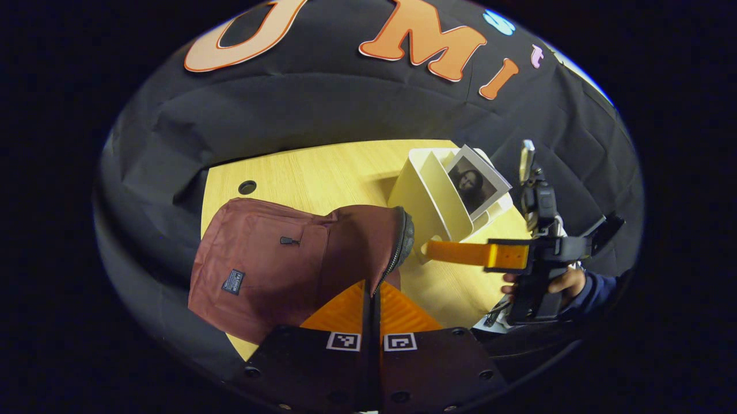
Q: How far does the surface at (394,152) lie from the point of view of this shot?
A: Approx. 688 millimeters.
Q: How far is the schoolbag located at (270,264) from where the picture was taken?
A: Approx. 288 millimeters.
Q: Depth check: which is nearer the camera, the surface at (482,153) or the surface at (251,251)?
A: The surface at (251,251).
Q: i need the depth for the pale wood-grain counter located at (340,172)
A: Approx. 559 millimeters.
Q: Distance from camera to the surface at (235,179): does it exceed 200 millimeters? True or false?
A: True.
